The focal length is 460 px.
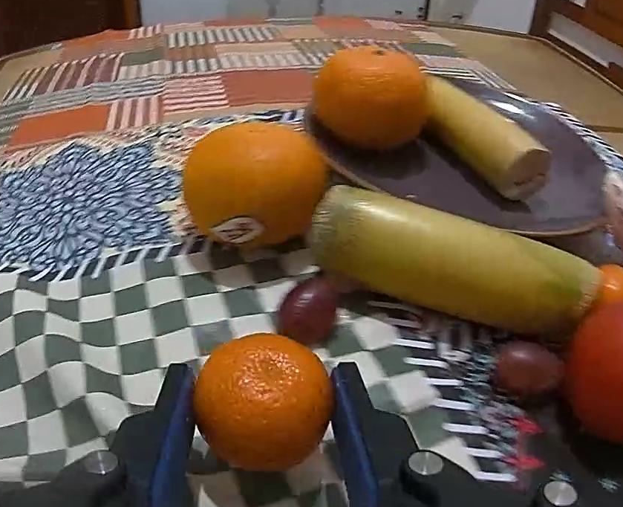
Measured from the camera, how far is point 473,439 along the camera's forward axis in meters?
0.139

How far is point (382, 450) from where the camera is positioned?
0.080 metres

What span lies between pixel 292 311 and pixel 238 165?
6.0 centimetres

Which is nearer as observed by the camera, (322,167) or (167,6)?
(322,167)

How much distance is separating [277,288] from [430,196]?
0.308 feet

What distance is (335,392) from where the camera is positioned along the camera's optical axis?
10.9 cm

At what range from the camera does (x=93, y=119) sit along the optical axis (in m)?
0.690

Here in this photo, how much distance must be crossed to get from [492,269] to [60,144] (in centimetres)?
27.5

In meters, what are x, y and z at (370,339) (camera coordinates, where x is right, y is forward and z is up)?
(0.023, 0.169, -0.032)

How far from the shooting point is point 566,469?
128mm

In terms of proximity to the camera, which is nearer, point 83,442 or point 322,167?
point 83,442

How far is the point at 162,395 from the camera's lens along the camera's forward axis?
0.318 ft

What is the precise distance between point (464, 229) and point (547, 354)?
5.6 cm

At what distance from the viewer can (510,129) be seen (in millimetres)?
224

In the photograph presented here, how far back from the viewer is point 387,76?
0.221m

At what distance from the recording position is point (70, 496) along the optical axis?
0.059 m

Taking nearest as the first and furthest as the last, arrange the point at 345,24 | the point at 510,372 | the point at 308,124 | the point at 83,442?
the point at 83,442 < the point at 510,372 < the point at 308,124 < the point at 345,24

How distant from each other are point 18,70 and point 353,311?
1127mm

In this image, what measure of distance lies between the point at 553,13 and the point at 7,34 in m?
2.778

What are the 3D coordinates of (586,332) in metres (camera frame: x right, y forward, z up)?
(0.096, 0.136, -0.026)

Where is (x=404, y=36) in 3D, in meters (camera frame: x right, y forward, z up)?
(0.272, 1.170, 0.606)

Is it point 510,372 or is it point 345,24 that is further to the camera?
point 345,24

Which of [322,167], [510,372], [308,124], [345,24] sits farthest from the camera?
[345,24]
